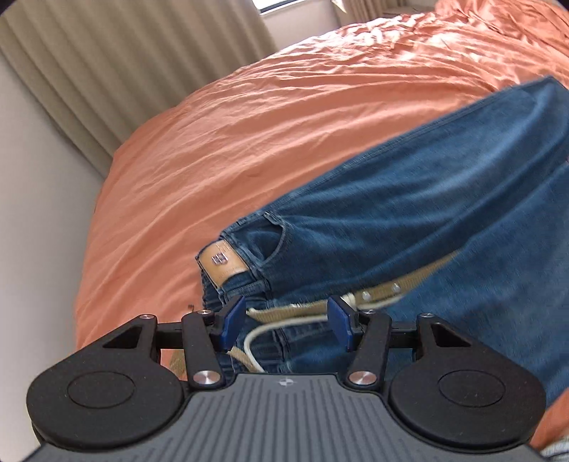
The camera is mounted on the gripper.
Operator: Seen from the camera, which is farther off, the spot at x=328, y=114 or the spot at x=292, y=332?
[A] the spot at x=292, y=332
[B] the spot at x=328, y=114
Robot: B
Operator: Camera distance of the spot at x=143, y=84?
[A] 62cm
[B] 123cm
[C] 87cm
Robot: B
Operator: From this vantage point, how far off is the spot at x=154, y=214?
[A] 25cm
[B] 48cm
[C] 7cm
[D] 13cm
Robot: B
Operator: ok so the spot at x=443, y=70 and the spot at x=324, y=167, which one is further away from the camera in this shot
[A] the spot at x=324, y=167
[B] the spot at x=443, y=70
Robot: B
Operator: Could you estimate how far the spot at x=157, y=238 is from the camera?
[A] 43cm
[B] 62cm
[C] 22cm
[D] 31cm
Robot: A
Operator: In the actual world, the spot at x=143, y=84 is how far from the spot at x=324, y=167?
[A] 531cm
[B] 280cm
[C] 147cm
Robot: C
